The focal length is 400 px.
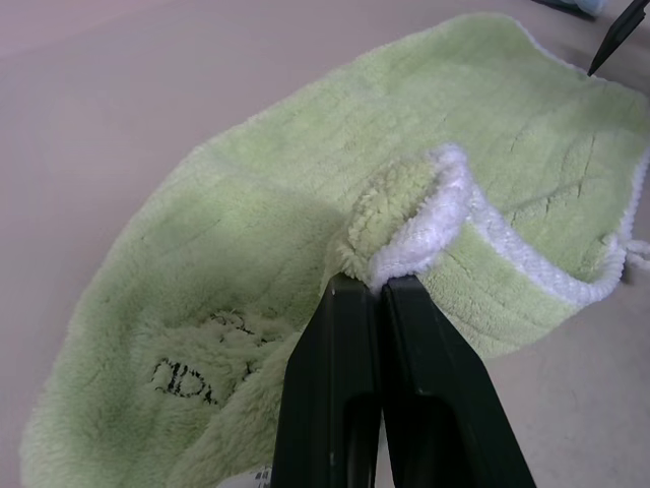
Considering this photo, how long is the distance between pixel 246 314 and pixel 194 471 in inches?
1.99

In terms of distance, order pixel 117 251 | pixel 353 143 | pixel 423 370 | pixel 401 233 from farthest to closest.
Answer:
1. pixel 353 143
2. pixel 117 251
3. pixel 401 233
4. pixel 423 370

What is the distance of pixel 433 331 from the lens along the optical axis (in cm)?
6.8

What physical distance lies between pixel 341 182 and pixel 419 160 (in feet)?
0.313

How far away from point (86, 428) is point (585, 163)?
0.861 ft

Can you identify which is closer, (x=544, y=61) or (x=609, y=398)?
(x=609, y=398)

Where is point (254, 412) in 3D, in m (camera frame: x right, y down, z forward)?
(-0.015, 0.036, 0.086)

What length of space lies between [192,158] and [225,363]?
0.082 m

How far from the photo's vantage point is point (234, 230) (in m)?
0.143

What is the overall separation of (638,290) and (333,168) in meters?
0.156

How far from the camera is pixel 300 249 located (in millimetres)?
144

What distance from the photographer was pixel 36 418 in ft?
0.324

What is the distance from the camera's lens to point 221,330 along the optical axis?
12.3 cm

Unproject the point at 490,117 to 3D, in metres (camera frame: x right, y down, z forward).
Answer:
(0.105, -0.081, 0.251)

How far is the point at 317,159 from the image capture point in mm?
201

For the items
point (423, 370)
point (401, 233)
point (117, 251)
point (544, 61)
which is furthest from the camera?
point (544, 61)

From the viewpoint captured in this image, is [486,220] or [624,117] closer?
[486,220]

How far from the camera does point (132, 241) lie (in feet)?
0.424

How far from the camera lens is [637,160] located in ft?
0.767

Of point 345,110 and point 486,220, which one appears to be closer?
point 486,220

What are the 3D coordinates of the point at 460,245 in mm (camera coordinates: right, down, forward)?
(34, 0, 100)

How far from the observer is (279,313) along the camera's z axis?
12.8cm
